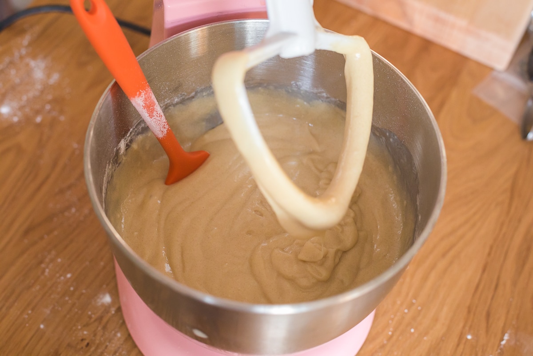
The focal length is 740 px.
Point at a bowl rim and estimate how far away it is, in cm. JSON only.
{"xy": [245, 305], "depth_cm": 43.2}
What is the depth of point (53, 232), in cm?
62.8
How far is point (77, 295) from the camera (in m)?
0.597
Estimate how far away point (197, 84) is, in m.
0.636
